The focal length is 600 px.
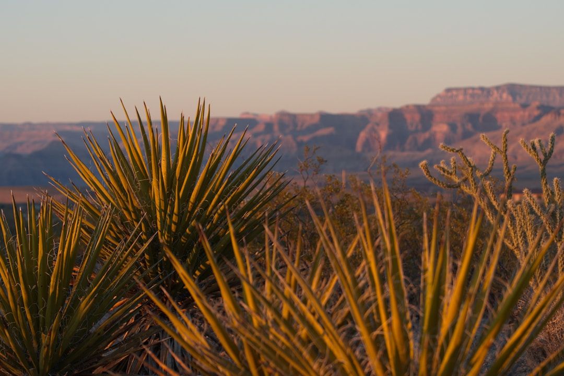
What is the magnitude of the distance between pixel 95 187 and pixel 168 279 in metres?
1.06

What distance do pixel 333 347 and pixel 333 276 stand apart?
0.50 meters

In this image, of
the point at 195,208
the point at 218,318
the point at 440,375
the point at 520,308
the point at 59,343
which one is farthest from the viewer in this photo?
the point at 520,308

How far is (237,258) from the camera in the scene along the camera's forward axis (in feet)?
9.36

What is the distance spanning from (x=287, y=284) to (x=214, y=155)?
278cm

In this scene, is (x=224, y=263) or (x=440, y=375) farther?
(x=224, y=263)

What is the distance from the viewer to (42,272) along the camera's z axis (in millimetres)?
4215

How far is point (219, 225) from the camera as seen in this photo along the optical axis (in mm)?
5078

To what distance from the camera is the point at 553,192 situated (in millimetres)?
6605

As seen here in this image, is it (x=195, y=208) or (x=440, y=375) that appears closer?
(x=440, y=375)

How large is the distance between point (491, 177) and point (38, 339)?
8629 mm

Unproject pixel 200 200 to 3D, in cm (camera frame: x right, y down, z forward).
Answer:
(-70, 11, 513)

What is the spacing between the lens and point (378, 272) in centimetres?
249

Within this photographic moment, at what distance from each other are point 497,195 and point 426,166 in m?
9.91

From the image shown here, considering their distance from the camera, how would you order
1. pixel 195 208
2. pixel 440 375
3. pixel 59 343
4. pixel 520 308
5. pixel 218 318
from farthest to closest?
pixel 520 308 → pixel 195 208 → pixel 59 343 → pixel 218 318 → pixel 440 375

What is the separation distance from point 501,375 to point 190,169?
3174 millimetres

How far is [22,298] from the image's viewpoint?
4168 mm

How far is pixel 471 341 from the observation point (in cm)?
245

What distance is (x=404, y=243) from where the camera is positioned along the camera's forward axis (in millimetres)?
14898

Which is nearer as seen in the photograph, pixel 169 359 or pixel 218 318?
pixel 218 318

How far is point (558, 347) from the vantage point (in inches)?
239

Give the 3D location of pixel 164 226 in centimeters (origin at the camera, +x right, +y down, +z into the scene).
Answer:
(-97, 32, 492)

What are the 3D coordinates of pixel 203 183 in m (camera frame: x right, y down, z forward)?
(-0.67, -0.04, 5.09)
